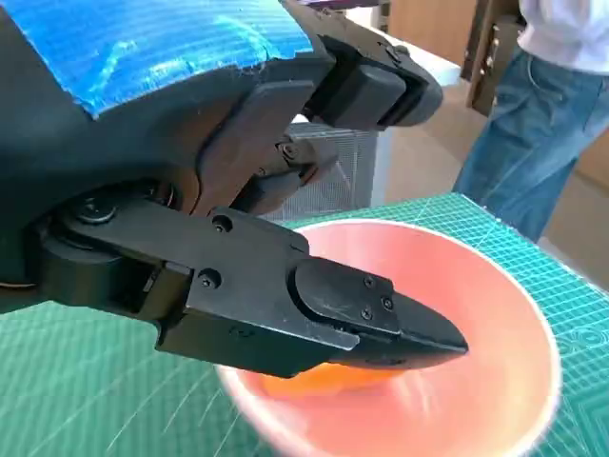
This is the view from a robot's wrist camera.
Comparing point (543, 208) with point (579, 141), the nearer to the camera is point (579, 141).
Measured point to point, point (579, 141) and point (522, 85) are seven inches apart.
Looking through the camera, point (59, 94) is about two inches away.
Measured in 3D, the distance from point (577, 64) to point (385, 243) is twenty-eight inches.
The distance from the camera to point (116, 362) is twelve inches.
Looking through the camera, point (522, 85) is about thirty-four inches away.
